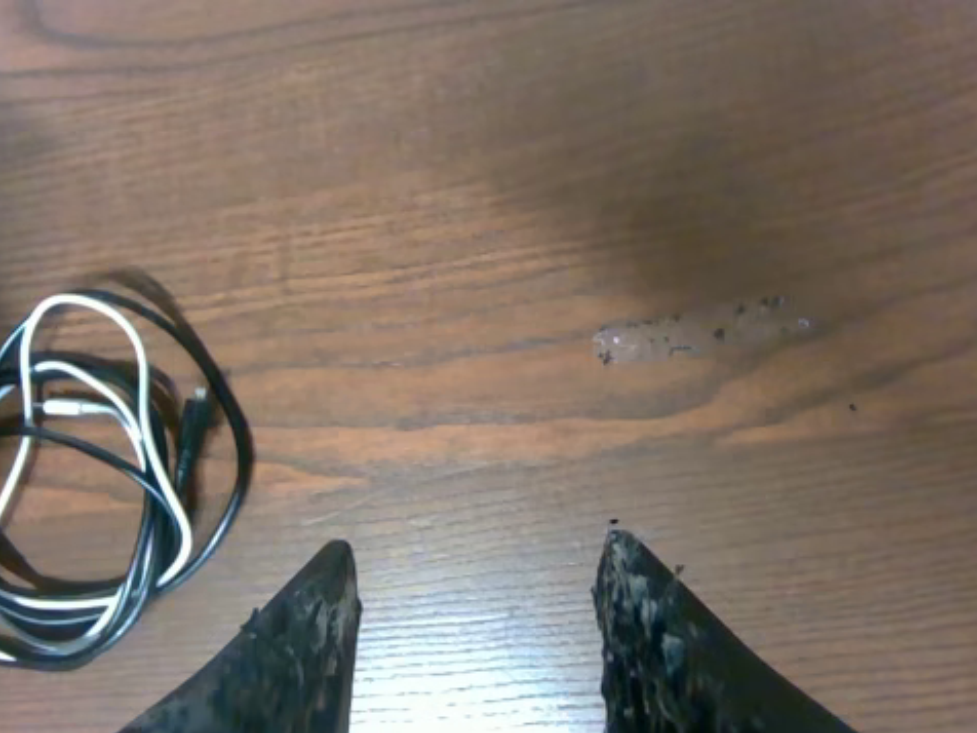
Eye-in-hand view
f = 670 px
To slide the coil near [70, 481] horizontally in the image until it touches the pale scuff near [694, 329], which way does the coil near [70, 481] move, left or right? right
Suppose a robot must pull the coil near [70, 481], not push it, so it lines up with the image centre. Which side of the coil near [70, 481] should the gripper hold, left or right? right
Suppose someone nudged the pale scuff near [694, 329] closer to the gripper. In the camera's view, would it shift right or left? left
